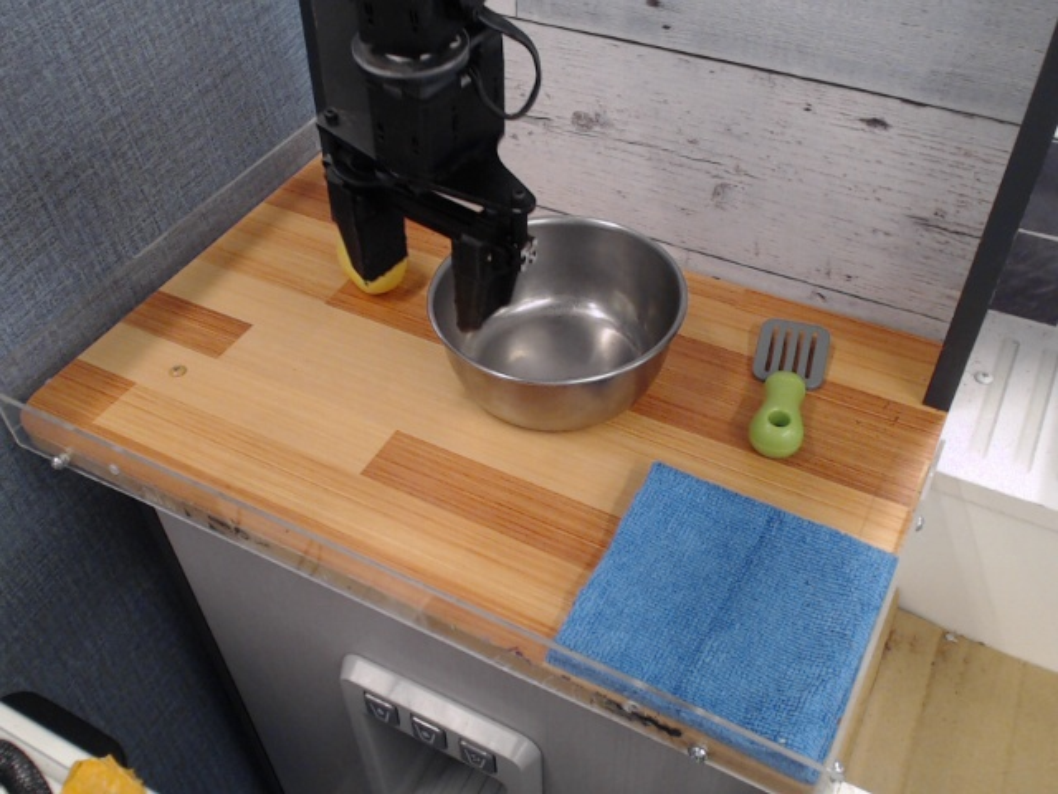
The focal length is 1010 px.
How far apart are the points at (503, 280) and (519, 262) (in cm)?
3.4
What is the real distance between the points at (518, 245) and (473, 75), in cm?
6.2
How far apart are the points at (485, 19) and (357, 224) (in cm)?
9.7
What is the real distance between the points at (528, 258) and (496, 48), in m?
0.08
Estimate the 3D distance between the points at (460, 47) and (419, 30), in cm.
1.8
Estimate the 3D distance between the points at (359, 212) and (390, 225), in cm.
2.3
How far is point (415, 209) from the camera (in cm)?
38.9
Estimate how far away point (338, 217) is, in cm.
40.8
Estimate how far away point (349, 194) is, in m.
0.39
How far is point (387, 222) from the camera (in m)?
0.42
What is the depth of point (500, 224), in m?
0.37
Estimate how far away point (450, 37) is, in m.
0.34
